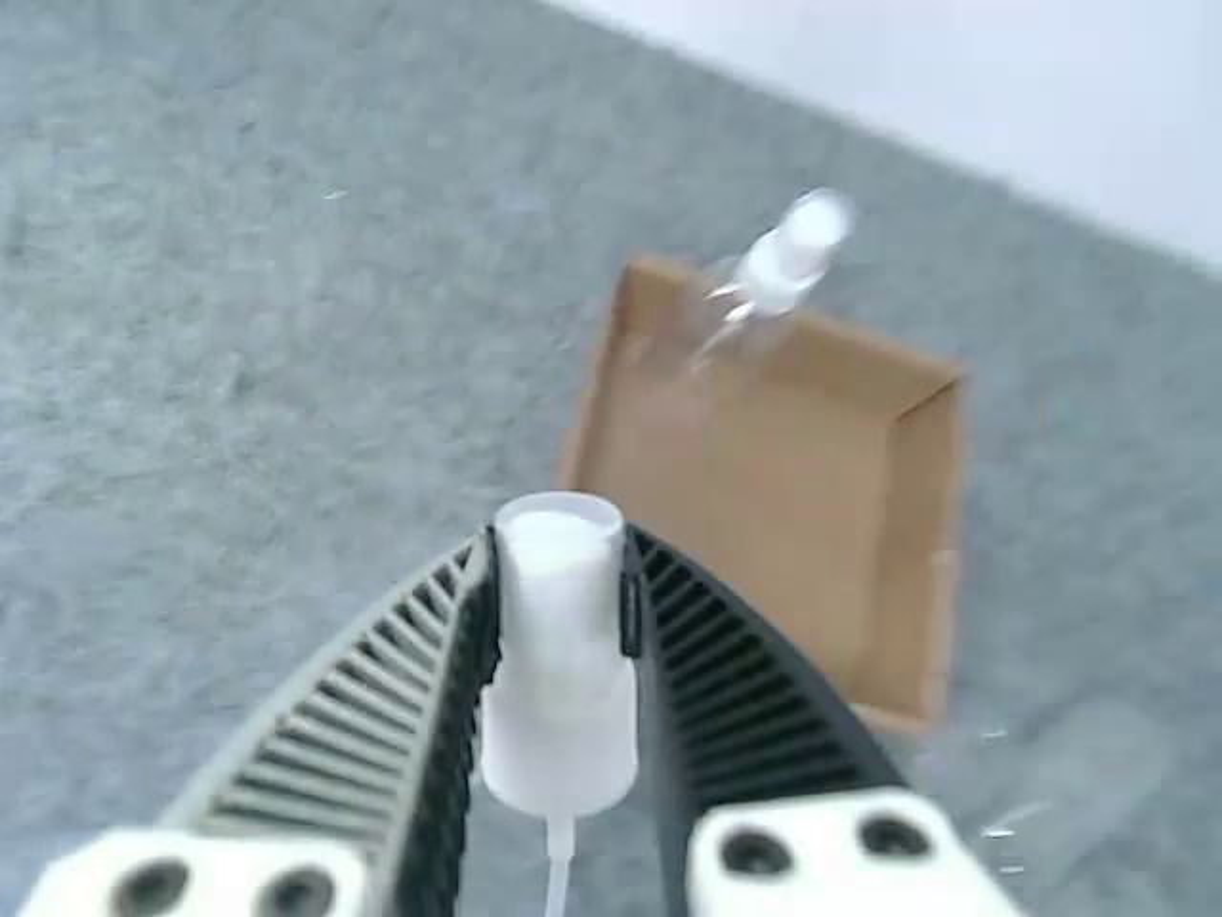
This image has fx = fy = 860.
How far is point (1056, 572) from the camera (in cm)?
36.8
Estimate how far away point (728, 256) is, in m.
0.363
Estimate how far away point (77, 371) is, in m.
0.299
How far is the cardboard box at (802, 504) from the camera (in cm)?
33.2
